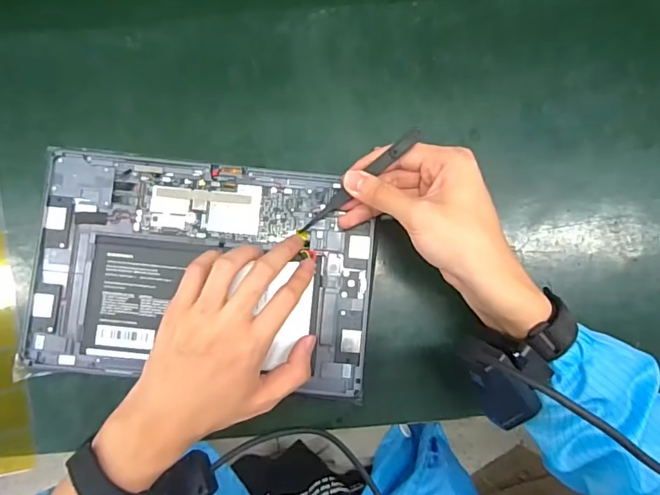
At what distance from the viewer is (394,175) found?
0.350 meters

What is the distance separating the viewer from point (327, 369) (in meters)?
0.354

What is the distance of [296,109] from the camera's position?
40.0 centimetres

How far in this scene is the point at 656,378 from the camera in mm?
328

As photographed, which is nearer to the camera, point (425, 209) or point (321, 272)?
point (425, 209)

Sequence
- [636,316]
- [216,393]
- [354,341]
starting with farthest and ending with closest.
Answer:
[636,316] > [354,341] > [216,393]

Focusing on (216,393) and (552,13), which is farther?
(552,13)

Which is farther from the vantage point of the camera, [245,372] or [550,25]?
[550,25]

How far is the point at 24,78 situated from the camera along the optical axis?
0.388m

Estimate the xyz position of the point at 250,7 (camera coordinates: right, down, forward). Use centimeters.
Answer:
(-6.9, -20.7, 40.1)

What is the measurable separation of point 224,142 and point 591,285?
0.327 m

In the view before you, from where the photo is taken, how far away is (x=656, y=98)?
0.417 metres

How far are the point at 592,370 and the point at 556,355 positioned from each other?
2.3 centimetres

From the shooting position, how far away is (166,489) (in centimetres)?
32.2

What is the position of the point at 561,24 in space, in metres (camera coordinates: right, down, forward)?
(0.199, -0.192, 0.413)

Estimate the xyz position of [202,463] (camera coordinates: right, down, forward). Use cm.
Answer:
(-9.6, 16.1, 34.4)

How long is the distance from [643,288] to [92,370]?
44.5 cm

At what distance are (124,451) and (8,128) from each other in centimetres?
28.5

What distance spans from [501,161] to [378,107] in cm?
11.4

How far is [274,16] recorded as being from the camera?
402 millimetres

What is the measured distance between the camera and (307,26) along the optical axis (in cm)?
40.4

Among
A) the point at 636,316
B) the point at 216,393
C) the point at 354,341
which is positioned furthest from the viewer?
the point at 636,316

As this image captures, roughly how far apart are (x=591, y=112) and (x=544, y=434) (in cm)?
26.9
